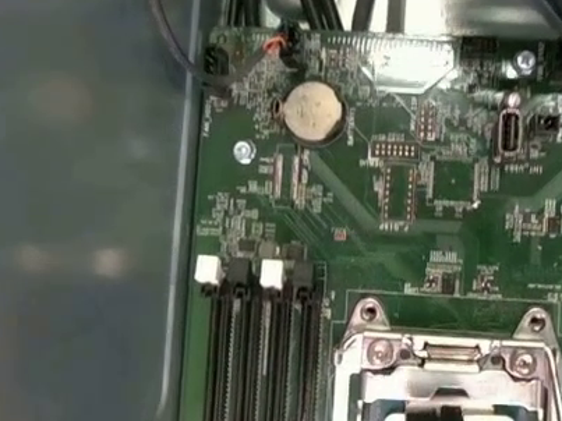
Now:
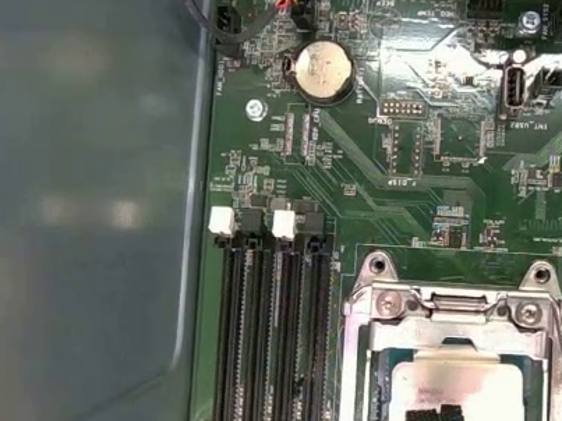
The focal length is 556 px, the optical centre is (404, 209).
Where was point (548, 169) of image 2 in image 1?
[544, 213]
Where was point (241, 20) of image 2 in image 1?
[229, 59]
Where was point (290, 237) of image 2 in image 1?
[279, 287]
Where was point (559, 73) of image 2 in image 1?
[555, 117]
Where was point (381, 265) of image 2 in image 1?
[372, 312]
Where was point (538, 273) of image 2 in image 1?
[533, 321]
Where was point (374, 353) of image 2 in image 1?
[365, 404]
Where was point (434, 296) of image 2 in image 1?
[426, 345]
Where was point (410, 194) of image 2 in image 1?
[402, 239]
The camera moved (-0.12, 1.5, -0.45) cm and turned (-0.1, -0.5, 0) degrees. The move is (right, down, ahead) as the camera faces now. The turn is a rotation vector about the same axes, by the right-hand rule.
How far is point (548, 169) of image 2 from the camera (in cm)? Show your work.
Same point in image 1: (544, 213)
Lens distortion: small
Without the rotation = (544, 213) rotated by (0.1, 0.5, 0) degrees = (549, 212)
Disparity in y = 212 - 169 = 43 px
Pixels from centre = 212 - 209 = 3 px
Depth = (focal length × move down - pixels from centre × move ahead) / disparity = (556 × 1.5 - 3 × (-0.45)) / 43 = (834 - (-1.35)) / 43 = 835.35 / 43 = 19.4 cm
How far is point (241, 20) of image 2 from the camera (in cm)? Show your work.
Same point in image 1: (229, 59)
Lens distortion: small
Without the rotation = (229, 59) rotated by (0.1, 0.5, 0) degrees = (234, 58)
Disparity in y = 58 - 20 = 38 px
Pixels from centre = 58 - 209 = -151 px
Depth = (focal length × move down - pixels from centre × move ahead) / disparity = (556 × 1.5 - (-151) × (-0.45)) / 38 = (834 - 67.95) / 38 = 766.05 / 38 = 20.2 cm
